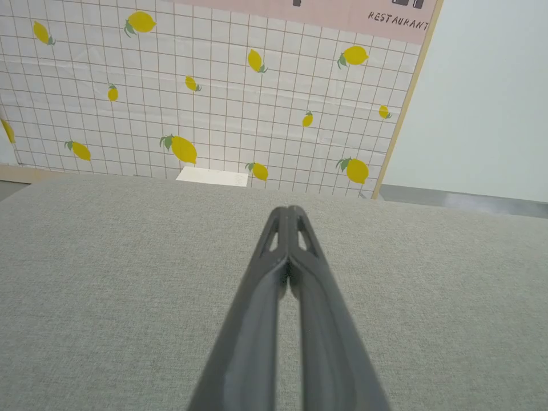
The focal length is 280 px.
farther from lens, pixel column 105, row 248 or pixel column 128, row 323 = pixel column 105, row 248
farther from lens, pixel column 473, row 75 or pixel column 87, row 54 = pixel column 473, row 75
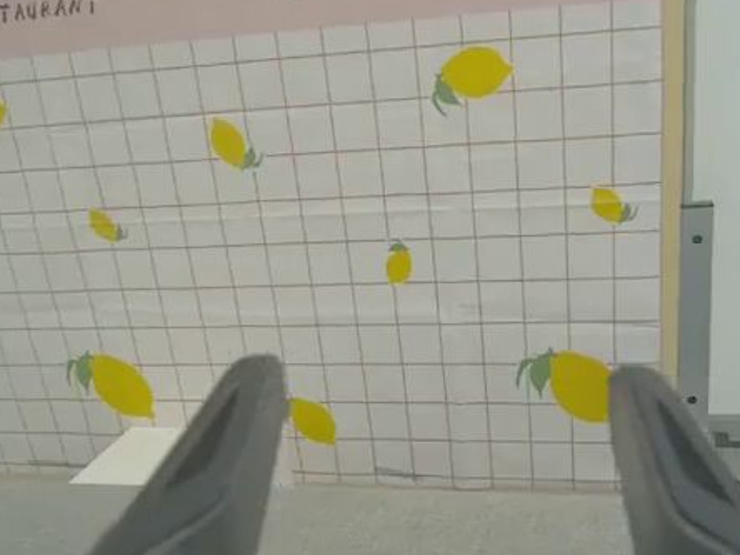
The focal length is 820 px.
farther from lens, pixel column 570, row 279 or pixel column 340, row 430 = pixel column 340, row 430
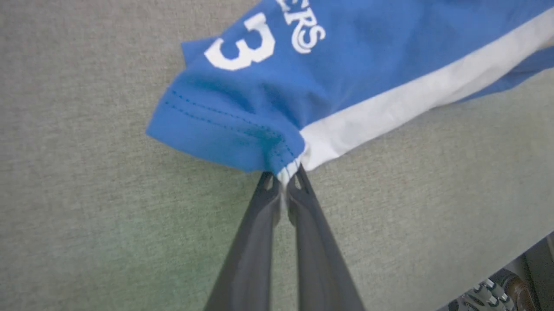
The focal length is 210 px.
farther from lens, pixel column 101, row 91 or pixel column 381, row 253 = pixel column 381, row 253
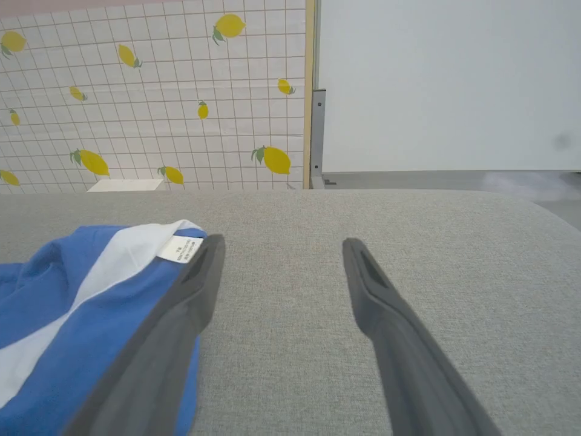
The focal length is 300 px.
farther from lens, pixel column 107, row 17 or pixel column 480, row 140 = pixel column 480, row 140
